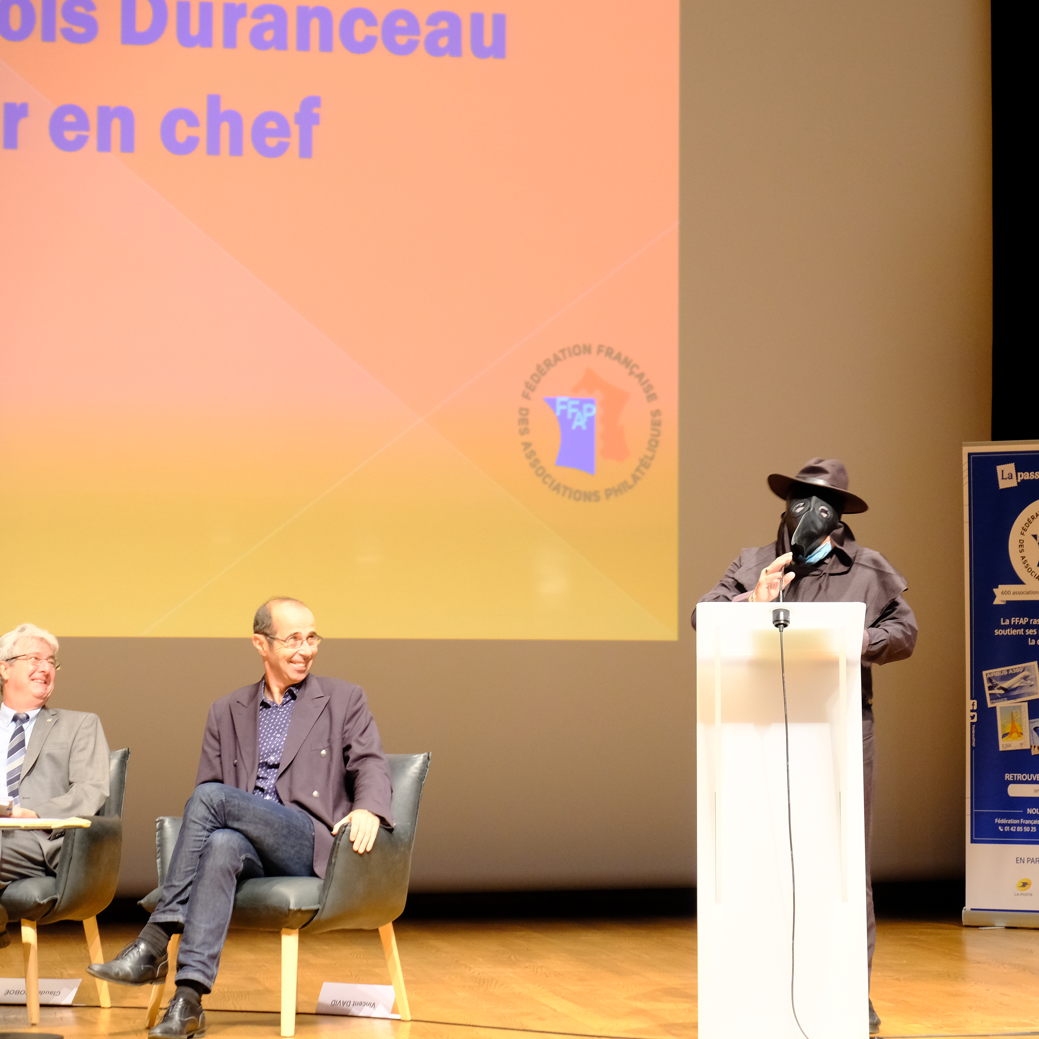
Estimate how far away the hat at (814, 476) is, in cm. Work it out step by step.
Edges: (767, 481), (867, 504)
Physical span: about 30.1 cm
Span in the image = sqrt((867 - 767)^2 + (504 - 481)^2) = 103 px
Focal length: about 3590 px
Depth = focal length * physical span / span in the image = 3590 * 30.1 / 103 = 1049.1 cm
